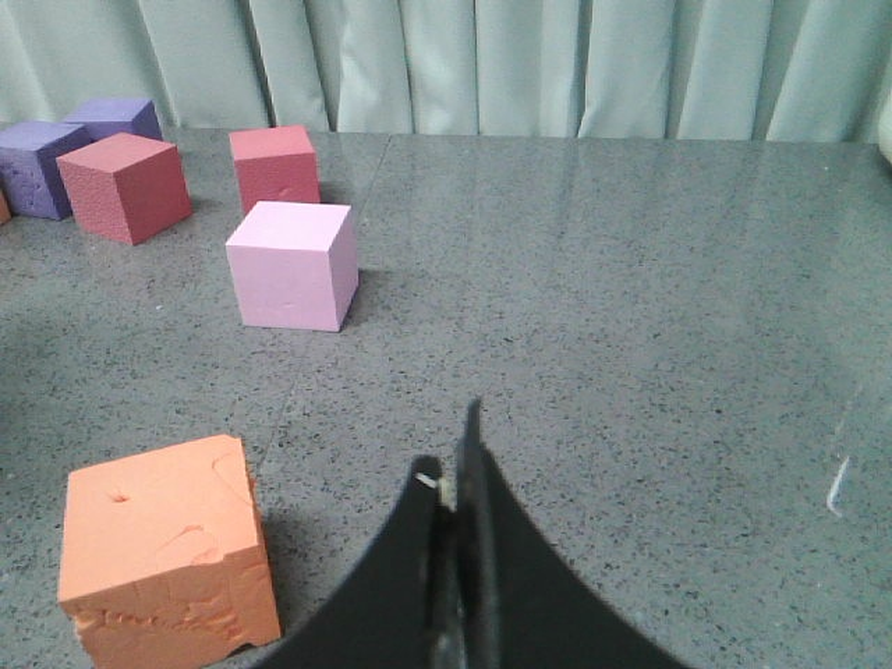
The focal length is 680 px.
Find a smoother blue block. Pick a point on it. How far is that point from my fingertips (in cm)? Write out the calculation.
Where the fingertips would meet: at (459, 506), depth ≈ 11.7 cm
Smoother blue block: at (32, 145), depth ≈ 53.3 cm
Forward = object depth - fingertip depth = 53.3 - 11.7 = 41.6 cm
Right of the fingertips ≈ -31.8 cm
Down from the fingertips ≈ -16.5 cm
Total distance = √(forward² + right² + down²) = √(41.6² + (-31.8)² + (-16.5)²) = 54.9 cm
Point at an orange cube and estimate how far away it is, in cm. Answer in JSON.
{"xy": [165, 586], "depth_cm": 23.1}
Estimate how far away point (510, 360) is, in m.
0.41
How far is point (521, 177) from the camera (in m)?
0.63
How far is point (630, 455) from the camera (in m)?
0.35
